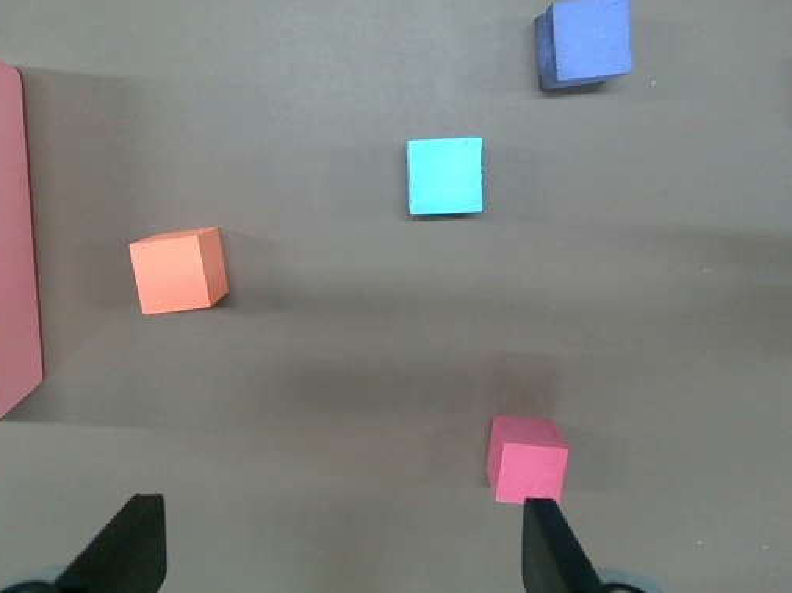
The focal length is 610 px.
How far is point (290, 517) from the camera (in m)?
0.620
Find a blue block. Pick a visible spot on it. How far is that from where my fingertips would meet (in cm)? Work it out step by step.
Where the fingertips would meet: at (347, 511), depth ~ 16.4 cm
Blue block: at (584, 33), depth ~ 46.5 cm
Forward = object depth - fingertip depth = 46.5 - 16.4 = 30.1 cm
Right of the fingertips ~ 16.4 cm
Down from the fingertips ~ -25.4 cm
Distance = sqrt(forward**2 + right**2 + down**2) = sqrt(30.1**2 + 16.4**2 + (-25.4)**2) = 42.7 cm
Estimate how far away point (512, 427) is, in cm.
56.9
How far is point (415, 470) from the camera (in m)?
0.608
